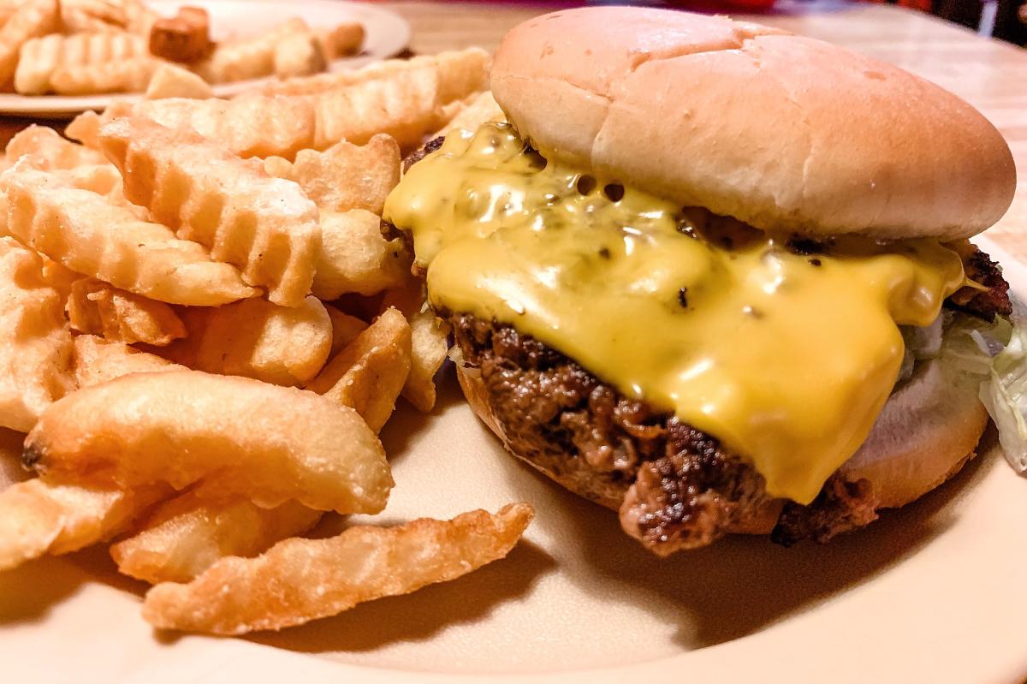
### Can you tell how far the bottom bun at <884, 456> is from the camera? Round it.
about 24 centimeters

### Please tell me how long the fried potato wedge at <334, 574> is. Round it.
about 7 centimeters

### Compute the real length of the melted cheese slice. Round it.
about 10 centimeters

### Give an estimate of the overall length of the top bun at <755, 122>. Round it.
about 11 centimeters

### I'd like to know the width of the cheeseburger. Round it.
about 12 centimeters

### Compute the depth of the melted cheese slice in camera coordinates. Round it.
about 22 centimeters

